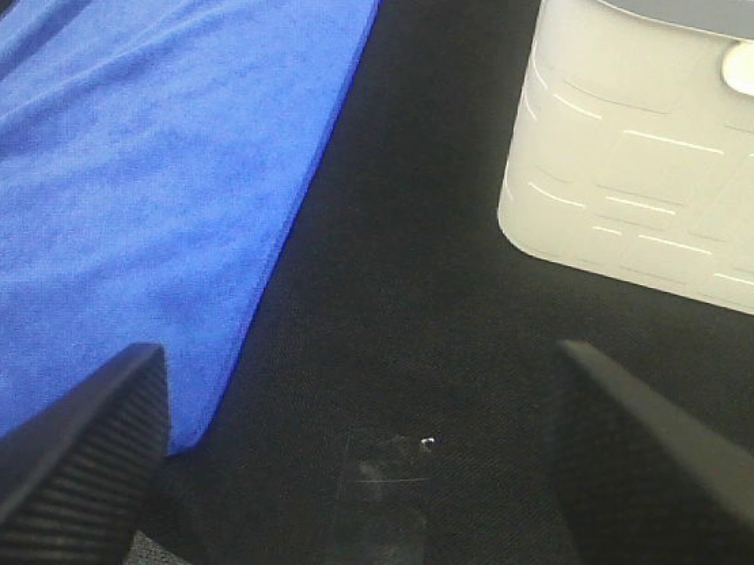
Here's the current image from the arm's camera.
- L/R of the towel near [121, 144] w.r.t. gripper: left
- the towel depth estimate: 472 mm
